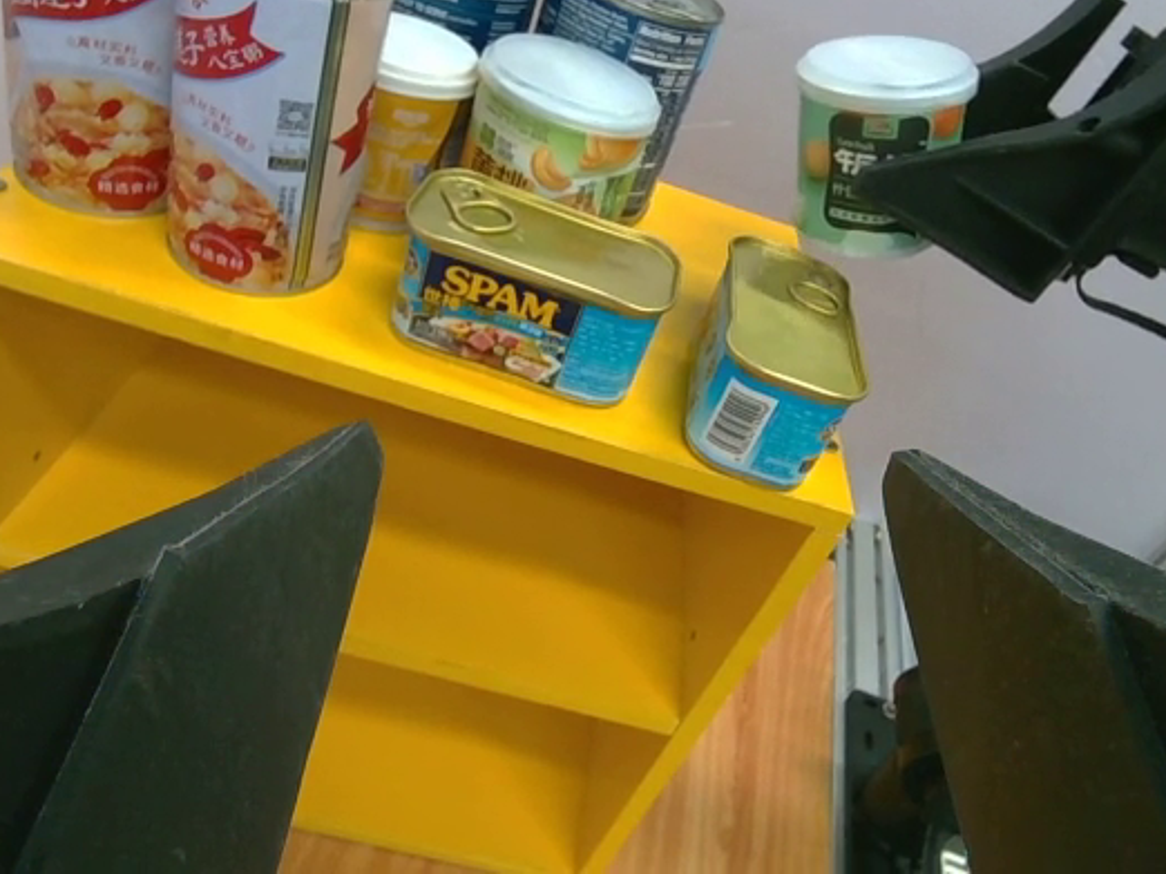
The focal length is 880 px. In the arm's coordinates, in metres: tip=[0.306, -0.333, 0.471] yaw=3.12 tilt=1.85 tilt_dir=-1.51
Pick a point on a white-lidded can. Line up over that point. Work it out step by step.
White-lidded can: pixel (883, 97)
Spot straight below the gripper: below the image
Error right in the image ≈ 0.083 m
Error up in the image ≈ 0.198 m
Image right, in the arm's axes = (cos(yaw), sin(yaw)) = (cos(3.12), sin(3.12)) = (-1.000, 0.022)
Image up, in the arm's axes = (-sin(yaw), cos(yaw)) = (-0.022, -1.000)
Move = error right × image right + error up × image up = 0.083 × (-1.000, 0.022) + 0.198 × (-0.022, -1.000) = (-0.087, -0.196) m
Goal = tip + move = (0.306, -0.333) + (-0.087, -0.196) = (0.219, -0.529) m
Distance to move = √((-0.087)² + (-0.196)²) = 0.214 m
Lined up before moving (within 0.02 m)? 0.214 ≥ 0.02, so no
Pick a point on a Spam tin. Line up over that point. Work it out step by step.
Spam tin: pixel (546, 293)
Spot straight below the gripper: below the image
Error right in the image ≈ -0.015 m
Error up in the image ≈ 0.148 m
Image right, in the arm's axes = (cos(yaw), sin(yaw)) = (cos(3.12), sin(3.12)) = (-1.000, 0.022)
Image up, in the arm's axes = (-sin(yaw), cos(yaw)) = (-0.022, -1.000)
Move = error right × image right + error up × image up = -0.015 × (-1.000, 0.022) + 0.148 × (-0.022, -1.000) = (0.012, -0.148) m
Goal = tip + move = (0.306, -0.333) + (0.012, -0.148) = (0.318, -0.481) m
Distance to move = √(0.012² + (-0.148)²) = 0.148 m
Lined up before moving (within 0.02 m)? 0.148 ≥ 0.02, so no
